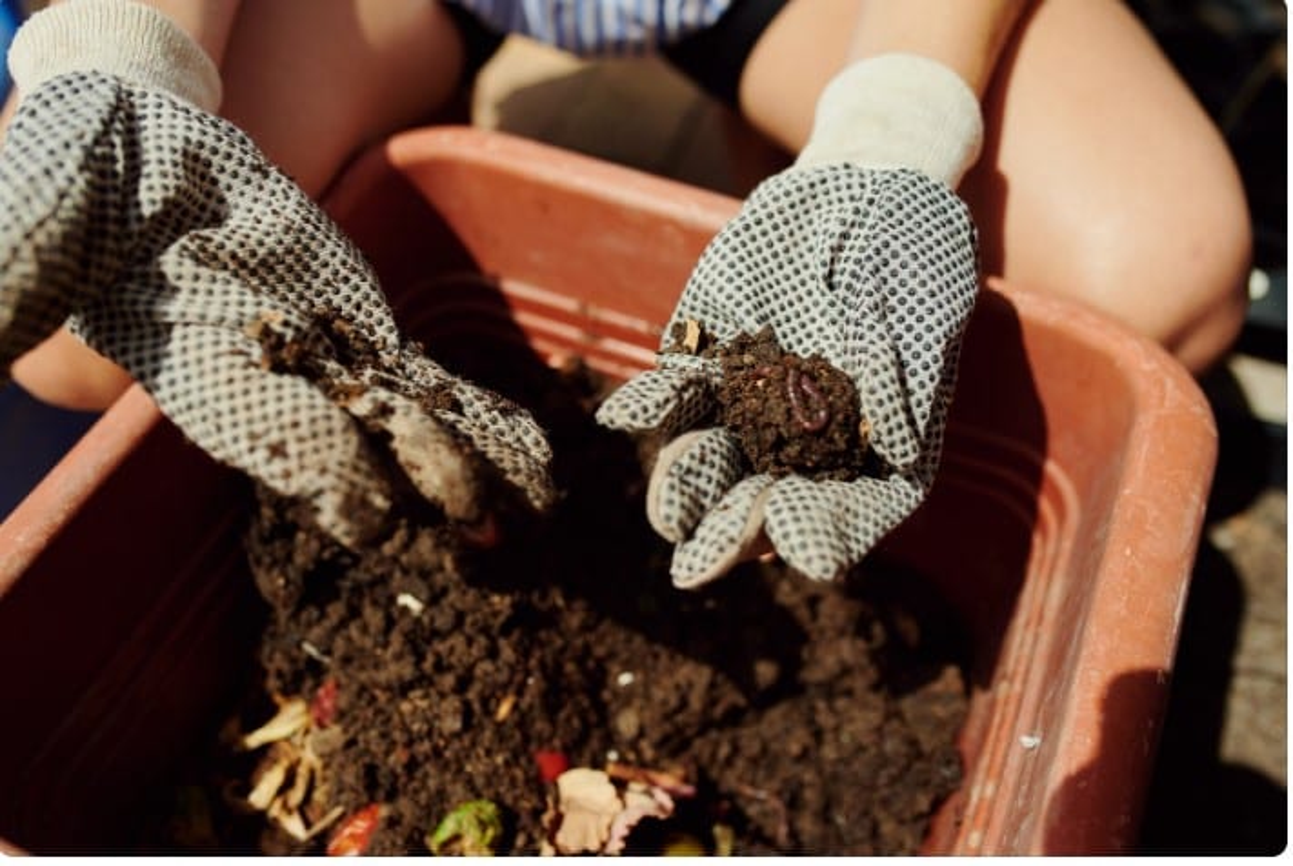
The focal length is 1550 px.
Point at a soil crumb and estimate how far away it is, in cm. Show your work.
Pixel: (784, 406)
Edge pixels: (681, 322), (864, 470)
Span in the image = √((864 - 681)² + (470 - 322)²) = 235 px
Actual span ≈ 8.7 cm
Depth = focal length · actual span / span in the image = 1550 · 8.7 / 235 = 57.4 cm
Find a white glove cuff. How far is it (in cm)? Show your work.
Pixel: (897, 119)
Edge pixels: (815, 117), (982, 122)
Span in the image = √((982 - 815)² + (122 - 117)²) = 167 px
Actual span ≈ 6.9 cm
Depth = focal length · actual span / span in the image = 1550 · 6.9 / 167 = 64.0 cm
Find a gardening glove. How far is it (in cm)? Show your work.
Pixel: (835, 302)
Edge pixels: (711, 579), (933, 62)
Span in the image = √((933 - 711)² + (579 - 62)²) = 563 px
Actual span ≈ 21.4 cm
Depth = focal length · actual span / span in the image = 1550 · 21.4 / 563 = 58.9 cm
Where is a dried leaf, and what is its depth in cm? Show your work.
Pixel: (584, 810)
Edge pixels: (577, 852), (591, 770)
Span in the image = √((591 - 577)² + (852 - 770)²) = 83 px
Actual span ≈ 3.6 cm
Depth = focal length · actual span / span in the image = 1550 · 3.6 / 83 = 67.2 cm
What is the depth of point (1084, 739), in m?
0.55
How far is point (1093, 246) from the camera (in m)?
0.68
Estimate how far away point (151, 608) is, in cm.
65.5
